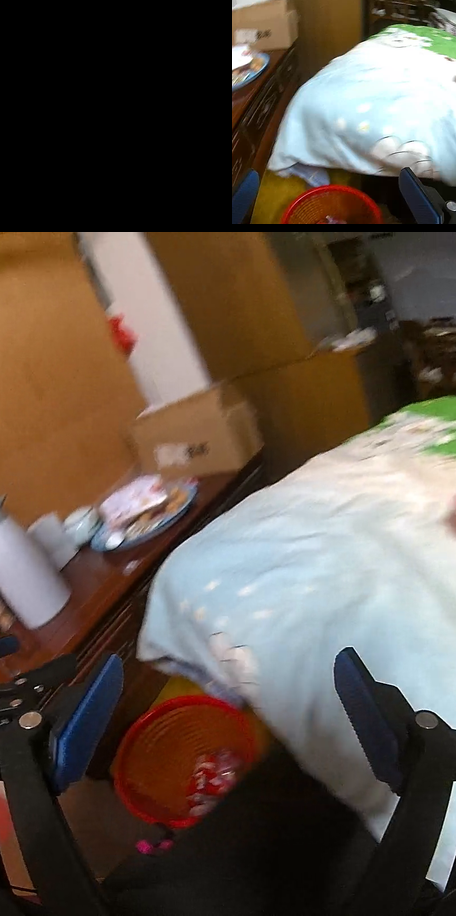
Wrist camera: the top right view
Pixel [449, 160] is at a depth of 213 mm.
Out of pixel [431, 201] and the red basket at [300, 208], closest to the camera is pixel [431, 201].
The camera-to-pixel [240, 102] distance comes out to 469 mm.
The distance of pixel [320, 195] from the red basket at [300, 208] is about 55 mm.
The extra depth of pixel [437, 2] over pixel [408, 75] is 2668 mm.
